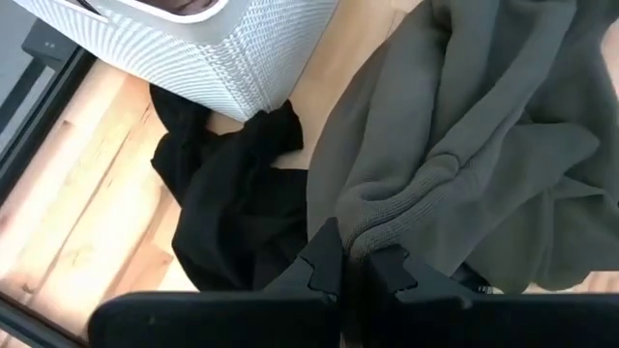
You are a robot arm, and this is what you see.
(1) camera to pixel (235, 122) distance pls
Measure in cm. Answer in a sentence.
Solution: Seen from the camera, pixel (235, 122) lies at a depth of 38.2 cm.
(2) Please report the distance between the lens and the olive garment seen at (372, 232). Measure in cm. Answer in a sentence.
Solution: The camera is separated from the olive garment seen at (372, 232) by 8.3 cm.
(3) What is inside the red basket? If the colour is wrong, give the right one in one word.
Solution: White
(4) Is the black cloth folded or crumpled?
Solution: Crumpled
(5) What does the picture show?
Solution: A gripper is at a greyish-olive piece of clothing on a wooden floor, next to a crumpled black cloth and a white textured basket.
(6) Depth estimate for pixel (104, 206), please. Measure in cm. Answer in a sentence.
Solution: In this image, the depth of pixel (104, 206) is roughly 36.4 cm.
(7) Please give distance of pixel (129, 198) from the olive garment seen at (372, 232). Measure in cm. Answer in a sentence.
Solution: The distance separating pixel (129, 198) and the olive garment seen at (372, 232) is roughly 36.5 cm.
